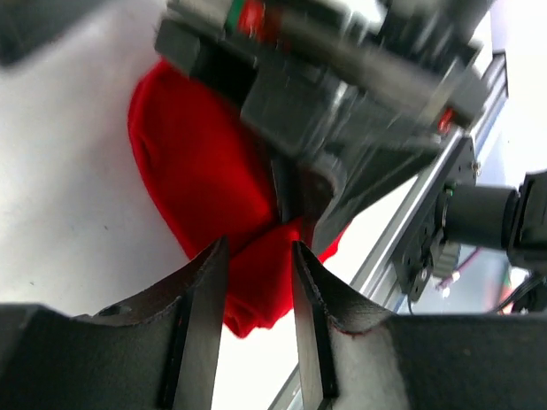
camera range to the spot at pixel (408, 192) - 32 cm
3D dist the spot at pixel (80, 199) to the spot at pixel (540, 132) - 64 cm
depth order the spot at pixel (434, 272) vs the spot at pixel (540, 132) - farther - The spot at pixel (540, 132)
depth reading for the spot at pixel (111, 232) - 13 cm
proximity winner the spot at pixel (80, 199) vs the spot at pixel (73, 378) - The spot at pixel (73, 378)
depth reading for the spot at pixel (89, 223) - 13 cm
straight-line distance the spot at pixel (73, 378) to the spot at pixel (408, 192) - 32 cm
